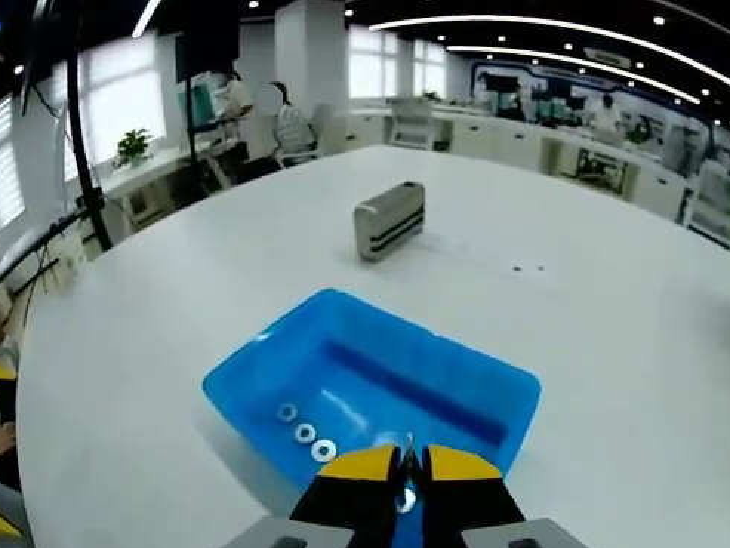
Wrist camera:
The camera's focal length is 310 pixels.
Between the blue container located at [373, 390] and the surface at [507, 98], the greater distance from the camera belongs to the surface at [507, 98].
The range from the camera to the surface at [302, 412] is 20 centimeters.
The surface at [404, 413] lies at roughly 20 centimeters from the camera.
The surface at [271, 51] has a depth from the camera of 380 centimeters.
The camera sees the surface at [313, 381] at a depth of 23 centimeters.
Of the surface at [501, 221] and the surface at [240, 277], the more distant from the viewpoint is the surface at [501, 221].
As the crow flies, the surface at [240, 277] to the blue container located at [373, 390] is 23 centimeters.
